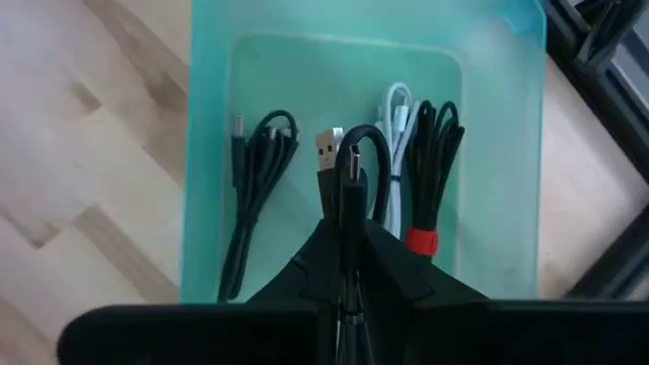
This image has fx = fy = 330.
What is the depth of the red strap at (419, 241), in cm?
21.4
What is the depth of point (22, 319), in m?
0.200
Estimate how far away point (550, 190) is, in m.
0.256
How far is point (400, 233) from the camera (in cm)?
22.4
